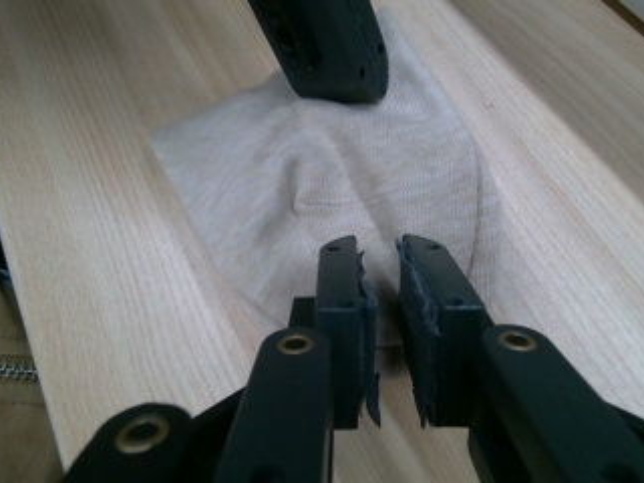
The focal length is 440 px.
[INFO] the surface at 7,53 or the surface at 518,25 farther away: The surface at 7,53.
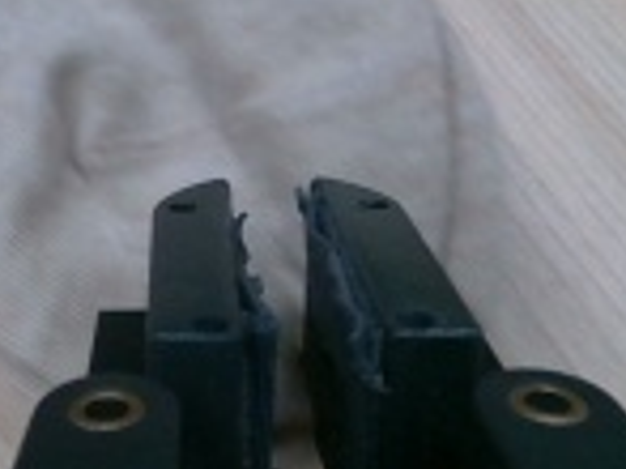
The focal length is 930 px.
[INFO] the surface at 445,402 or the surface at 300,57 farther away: The surface at 300,57.
